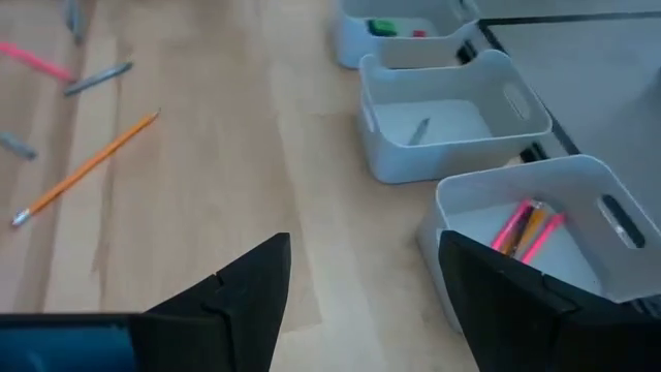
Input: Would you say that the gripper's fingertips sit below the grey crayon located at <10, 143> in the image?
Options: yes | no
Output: yes
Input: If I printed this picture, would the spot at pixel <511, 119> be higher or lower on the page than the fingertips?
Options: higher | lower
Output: higher
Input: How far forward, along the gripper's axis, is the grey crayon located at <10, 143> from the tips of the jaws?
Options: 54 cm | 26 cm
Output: 26 cm
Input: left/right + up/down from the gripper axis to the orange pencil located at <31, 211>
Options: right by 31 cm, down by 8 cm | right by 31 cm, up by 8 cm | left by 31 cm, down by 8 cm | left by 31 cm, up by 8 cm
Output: left by 31 cm, down by 8 cm
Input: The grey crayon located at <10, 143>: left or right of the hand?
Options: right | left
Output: left
